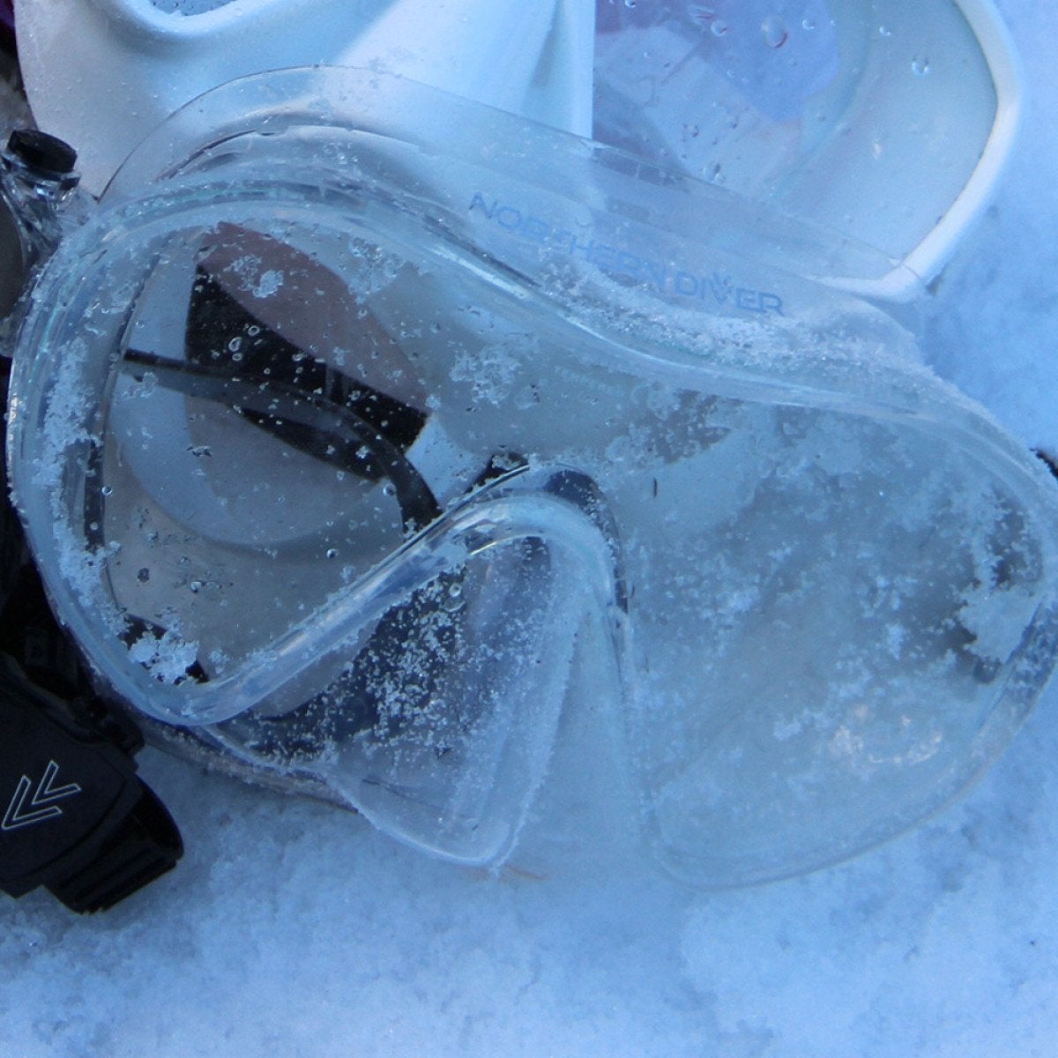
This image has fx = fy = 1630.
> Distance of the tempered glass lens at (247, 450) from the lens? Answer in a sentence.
The tempered glass lens at (247, 450) has a depth from the camera of 0.250 metres.
